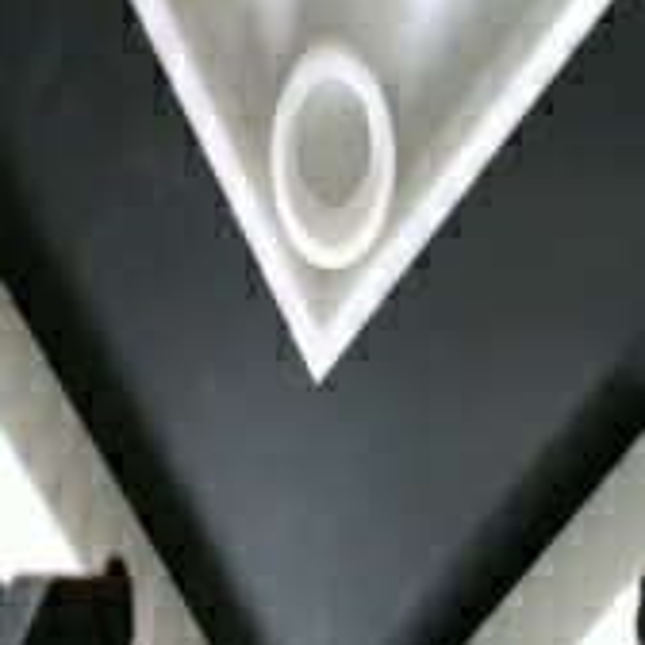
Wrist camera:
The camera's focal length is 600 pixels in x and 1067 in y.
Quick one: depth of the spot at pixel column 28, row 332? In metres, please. Looks like 0.190 metres.
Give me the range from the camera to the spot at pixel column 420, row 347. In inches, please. 7.6 inches.
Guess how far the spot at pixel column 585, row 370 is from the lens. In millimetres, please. That's 197 millimetres.
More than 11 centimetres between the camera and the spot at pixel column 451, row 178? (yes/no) yes
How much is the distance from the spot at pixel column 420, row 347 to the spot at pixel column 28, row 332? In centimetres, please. Roughly 12.1 centimetres in a straight line.
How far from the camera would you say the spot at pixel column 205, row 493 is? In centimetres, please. I'd say 20.3 centimetres.
